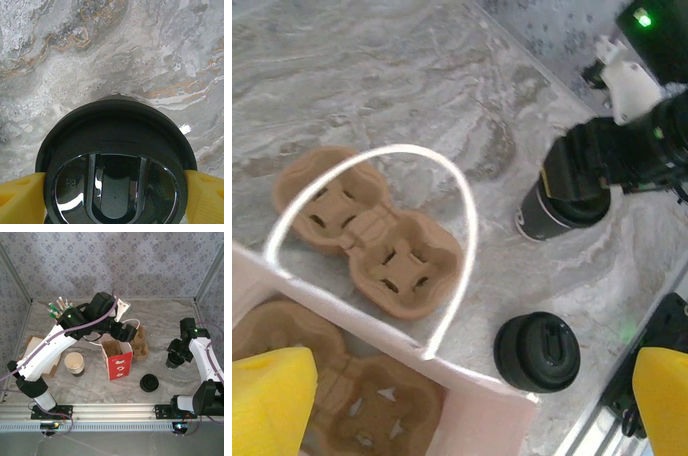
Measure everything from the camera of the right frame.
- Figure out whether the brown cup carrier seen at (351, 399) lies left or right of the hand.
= left
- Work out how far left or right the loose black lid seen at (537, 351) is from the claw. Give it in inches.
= 2.8 right
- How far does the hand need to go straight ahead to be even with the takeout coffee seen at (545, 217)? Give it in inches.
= 12.8
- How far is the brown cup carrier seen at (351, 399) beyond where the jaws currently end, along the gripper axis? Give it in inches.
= 7.5
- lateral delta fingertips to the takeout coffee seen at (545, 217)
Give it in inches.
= 3.2 right
